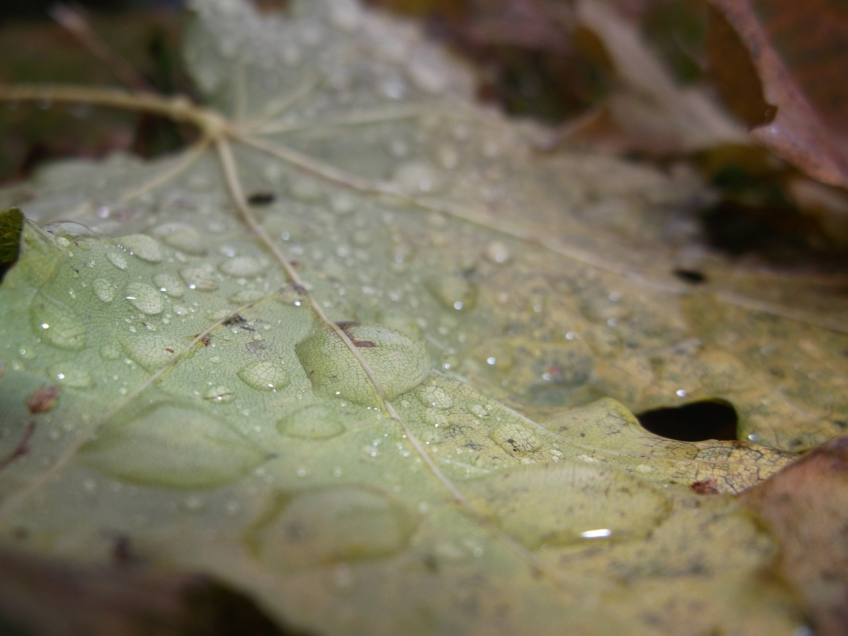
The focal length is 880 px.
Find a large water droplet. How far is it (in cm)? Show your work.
Position in the image: (171, 448)
Opposite edges: (83, 446), (265, 454)
Size in pixels = sqrt((265 - 83)^2 + (454 - 446)^2) = 182 px
Actual size: about 1.0 cm
Depth = focal length * actual size / size in pixels = 880 * 1.0 / 182 = 4.8 cm
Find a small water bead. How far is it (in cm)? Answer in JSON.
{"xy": [348, 371], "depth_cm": 5.5}
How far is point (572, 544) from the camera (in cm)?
4.7
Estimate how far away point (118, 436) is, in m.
0.049
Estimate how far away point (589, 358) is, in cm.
6.4
